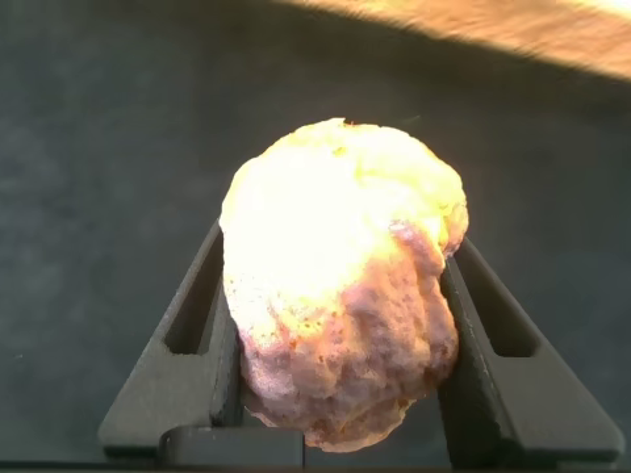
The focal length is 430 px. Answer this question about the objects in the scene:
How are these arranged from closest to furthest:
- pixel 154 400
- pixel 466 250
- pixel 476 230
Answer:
pixel 154 400 < pixel 466 250 < pixel 476 230

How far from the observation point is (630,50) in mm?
204

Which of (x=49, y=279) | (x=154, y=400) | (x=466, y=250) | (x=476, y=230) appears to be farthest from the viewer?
(x=476, y=230)

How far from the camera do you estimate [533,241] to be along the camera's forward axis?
25.0 centimetres

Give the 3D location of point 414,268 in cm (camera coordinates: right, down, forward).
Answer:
(1.8, 0.6, 8.0)

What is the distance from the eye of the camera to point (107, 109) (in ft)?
0.645

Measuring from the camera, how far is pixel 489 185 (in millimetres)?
239

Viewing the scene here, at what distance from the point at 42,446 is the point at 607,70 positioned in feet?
1.195

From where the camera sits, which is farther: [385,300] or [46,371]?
[46,371]

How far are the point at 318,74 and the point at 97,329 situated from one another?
170 mm

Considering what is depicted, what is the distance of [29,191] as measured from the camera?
197 mm

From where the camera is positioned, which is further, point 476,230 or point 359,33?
point 476,230

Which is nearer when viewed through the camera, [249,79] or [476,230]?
[249,79]

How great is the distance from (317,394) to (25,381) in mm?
207

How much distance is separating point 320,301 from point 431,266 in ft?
0.076

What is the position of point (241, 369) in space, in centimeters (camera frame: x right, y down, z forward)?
(-1.4, 2.5, 8.0)

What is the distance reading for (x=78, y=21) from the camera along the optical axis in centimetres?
18.8

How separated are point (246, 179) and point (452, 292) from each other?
0.162 feet

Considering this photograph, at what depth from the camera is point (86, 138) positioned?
0.647 ft

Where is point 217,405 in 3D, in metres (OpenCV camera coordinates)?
(-0.015, 0.026, 0.066)

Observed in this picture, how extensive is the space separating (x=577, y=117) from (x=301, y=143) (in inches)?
8.53

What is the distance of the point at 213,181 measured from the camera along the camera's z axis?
211mm

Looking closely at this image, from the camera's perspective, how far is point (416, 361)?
0.077m
